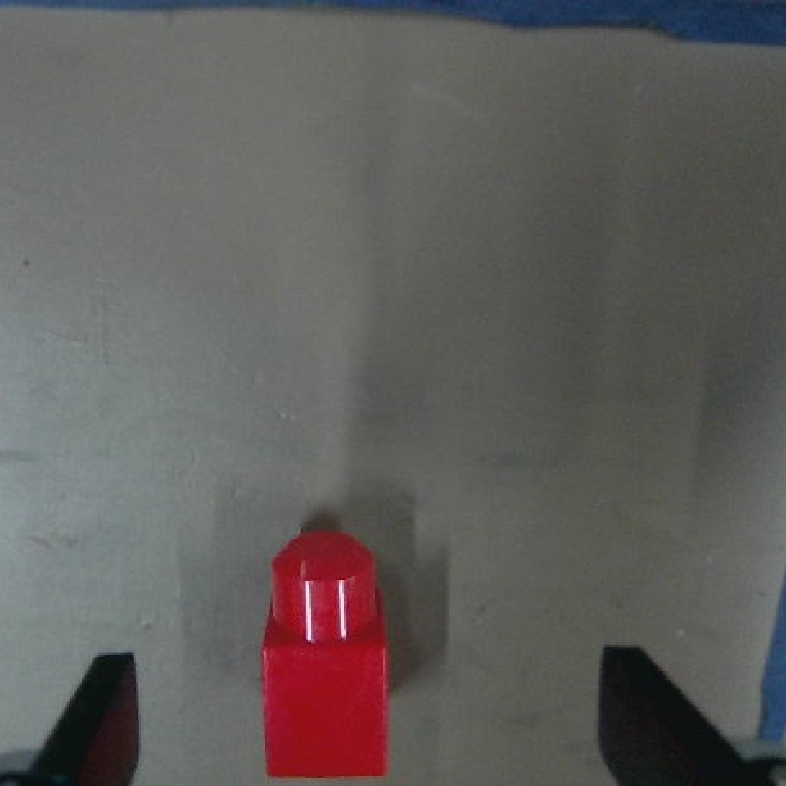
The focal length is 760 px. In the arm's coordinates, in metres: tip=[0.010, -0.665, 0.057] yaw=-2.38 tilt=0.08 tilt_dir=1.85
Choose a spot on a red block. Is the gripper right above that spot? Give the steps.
Red block: at (325, 655)
Spot straight below the gripper: (359, 602)
Offset right in the picture ≈ -0.009 m
Offset up in the picture ≈ -0.011 m
Picture right, in the arm's axes = (cos(yaw), sin(yaw)) = (cos(-2.38), sin(-2.38)) = (-0.724, -0.690)
Picture up, in the arm's axes = (-sin(yaw), cos(yaw)) = (0.690, -0.724)
Move = offset right × picture right + offset up × picture up = -0.009 × (-0.724, -0.690) + (-0.011) × (0.690, -0.724) = (-0.001, 0.014) m
New position = tip + move = (0.010, -0.665) + (-0.001, 0.014) = (0.009, -0.651) m
Distance to move = √((-0.001)² + 0.014²) = 0.014 m
Lined up (within 0.02 m)? 0.014 < 0.02, so yes
